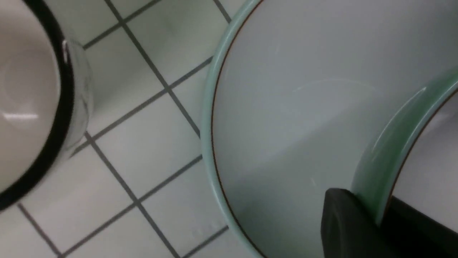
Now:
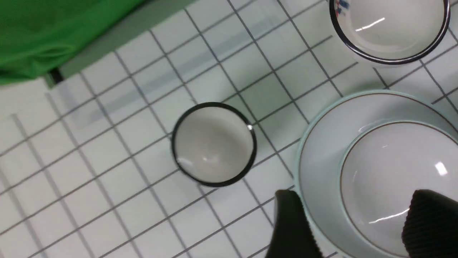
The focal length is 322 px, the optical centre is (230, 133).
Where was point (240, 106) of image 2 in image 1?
out of view
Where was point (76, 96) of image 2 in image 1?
out of view
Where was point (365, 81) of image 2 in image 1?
out of view
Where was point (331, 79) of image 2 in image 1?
out of view
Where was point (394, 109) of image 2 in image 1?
out of view
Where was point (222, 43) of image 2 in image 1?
out of view
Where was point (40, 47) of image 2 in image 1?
out of view
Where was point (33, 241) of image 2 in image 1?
out of view
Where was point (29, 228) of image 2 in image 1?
out of view
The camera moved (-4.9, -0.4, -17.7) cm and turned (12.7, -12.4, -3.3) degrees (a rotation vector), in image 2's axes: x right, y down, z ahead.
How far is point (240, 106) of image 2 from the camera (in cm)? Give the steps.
Same point in image 1: out of view, so can't triangulate
Estimated depth: about 35.5 cm
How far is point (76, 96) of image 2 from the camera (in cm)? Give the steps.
Same point in image 1: out of view, so can't triangulate
Estimated depth: about 36.4 cm
